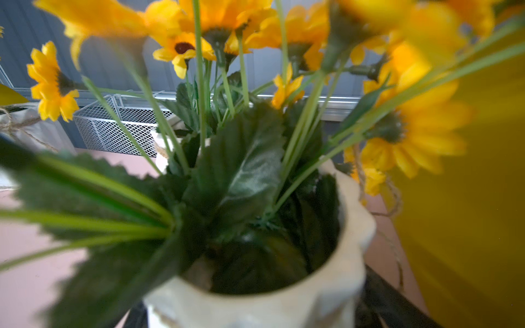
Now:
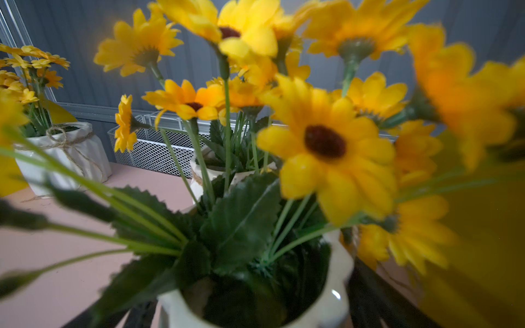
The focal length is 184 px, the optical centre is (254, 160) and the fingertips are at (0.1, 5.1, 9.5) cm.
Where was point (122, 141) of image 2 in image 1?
[48, 105]
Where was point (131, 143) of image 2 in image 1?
[69, 110]
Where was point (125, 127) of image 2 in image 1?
[48, 85]
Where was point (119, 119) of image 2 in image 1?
[35, 72]
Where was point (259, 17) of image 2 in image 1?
out of view
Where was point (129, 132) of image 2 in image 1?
[59, 93]
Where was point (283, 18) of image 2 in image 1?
out of view
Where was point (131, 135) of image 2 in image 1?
[66, 100]
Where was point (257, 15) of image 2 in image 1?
out of view
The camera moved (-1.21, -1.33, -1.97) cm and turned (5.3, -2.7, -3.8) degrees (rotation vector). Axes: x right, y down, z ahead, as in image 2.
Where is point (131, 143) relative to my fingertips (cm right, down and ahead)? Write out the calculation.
Match in image 1: (69, 110)
Lens distortion: small
Without the rotation = (69, 110) rotated by (-5.3, 2.7, 3.8) degrees = (92, 119)
Parallax in x = 92 - 131 = -39 px
Pixels from centre = 92 - 254 = -162 px
Depth = (focal length * move right - pixels from centre * move ahead) / parallax = (184 * (-1.21) - (-162) * (-1.97)) / (-39) = (-222.64 - 319.14) / (-39) = -541.78 / (-39) = 13.9 cm
Right of the camera = (x - centre x) * depth / focal length = (131 - 254) * 13.9 / 184 = -9.3 cm
Down from the camera = (y - centre y) * depth / focal length = (143 - 160) * 13.9 / 184 = -1.3 cm
Offset = (right, down, depth) - fingertips = (-9.3, -1.3, 13.9) - (0.1, 5.1, 9.5) = (-9.4, -6.4, 4.4) cm
Between the fingers? no
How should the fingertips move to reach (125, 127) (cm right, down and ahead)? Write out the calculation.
Match in image 1: (48, 85)
Lens distortion: small
Without the rotation = (48, 85) rotated by (-5.3, 2.7, 3.8) degrees = (77, 95)
Parallax in x = 77 - 125 = -48 px
Pixels from centre = 77 - 254 = -177 px
Depth = (focal length * move right - pixels from centre * move ahead) / parallax = (184 * (-1.21) - (-177) * (-1.97)) / (-48) = (-222.64 - 348.69) / (-48) = -571.33 / (-48) = 11.9 cm
Right of the camera = (x - centre x) * depth / focal length = (125 - 254) * 11.9 / 184 = -8.3 cm
Down from the camera = (y - centre y) * depth / focal length = (127 - 160) * 11.9 / 184 = -2.1 cm
Offset = (right, down, depth) - fingertips = (-8.3, -2.1, 11.9) - (0.1, 5.1, 9.5) = (-8.4, -7.2, 2.4) cm
Between the fingers? no
